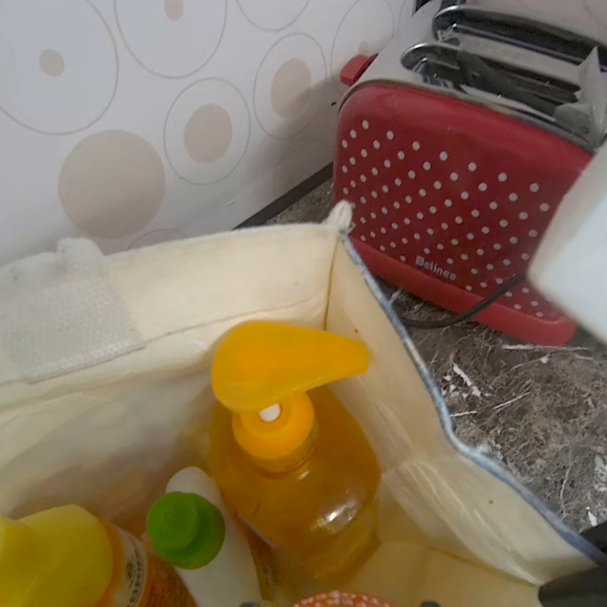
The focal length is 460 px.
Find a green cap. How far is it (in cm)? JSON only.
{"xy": [186, 524], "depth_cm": 19.8}
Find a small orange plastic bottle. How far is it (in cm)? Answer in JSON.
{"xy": [295, 467], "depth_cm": 20.3}
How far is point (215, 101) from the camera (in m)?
0.471
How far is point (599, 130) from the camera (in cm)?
30.4
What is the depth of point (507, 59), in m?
0.355
